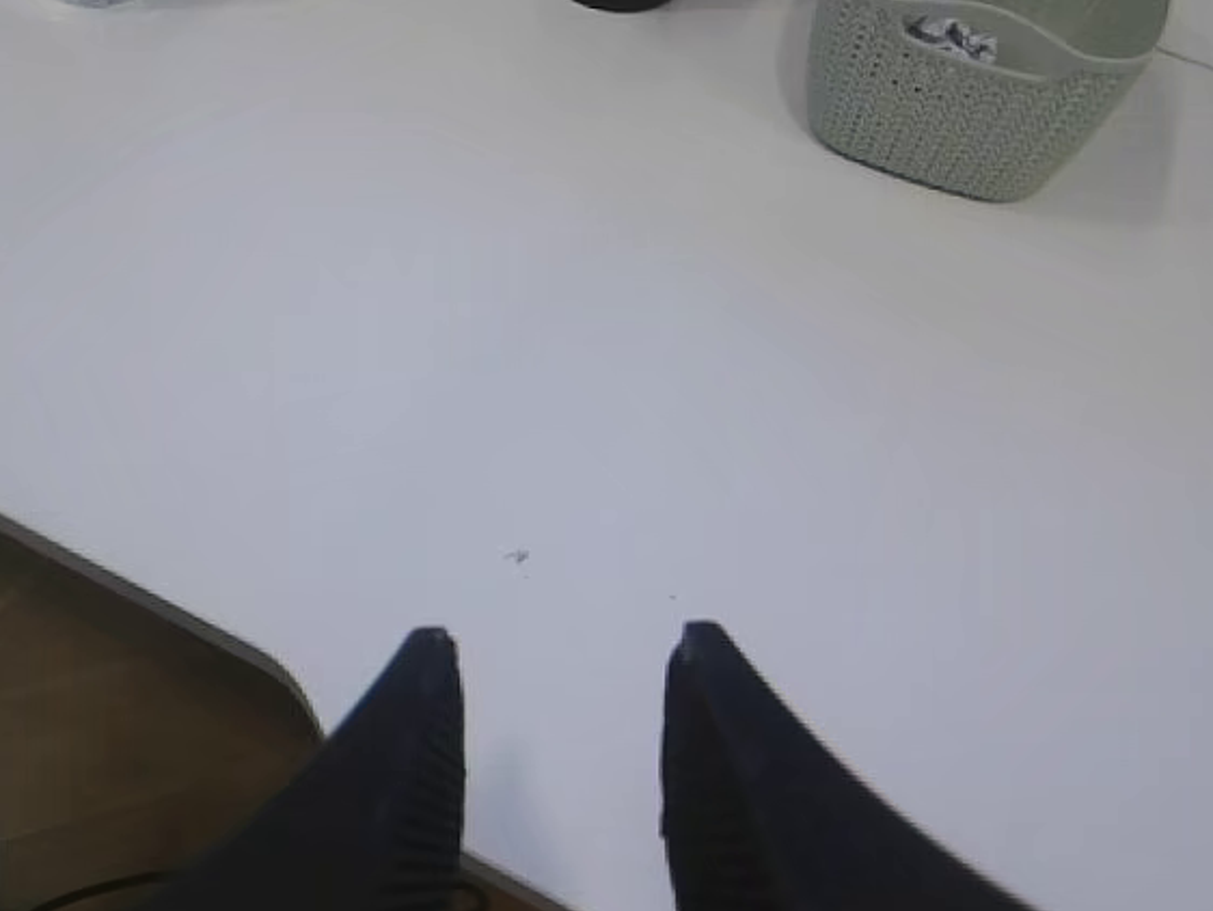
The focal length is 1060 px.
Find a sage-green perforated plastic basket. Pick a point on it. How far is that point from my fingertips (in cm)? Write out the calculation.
Where the fingertips would meet: pixel (558, 655), depth ≈ 12.1 cm
Sage-green perforated plastic basket: pixel (957, 124), depth ≈ 49.0 cm
Ahead = object depth - fingertip depth = 49.0 - 12.1 = 36.9 cm
Right of the fingertips ≈ 18.0 cm
Down from the fingertips ≈ -16.7 cm
Distance = sqrt(ahead^2 + right^2 + down^2) = sqrt(36.9^2 + 18.0^2 + (-16.7)^2) = 44.3 cm
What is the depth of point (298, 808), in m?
0.08
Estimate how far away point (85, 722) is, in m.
1.12
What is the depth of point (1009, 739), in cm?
35.7
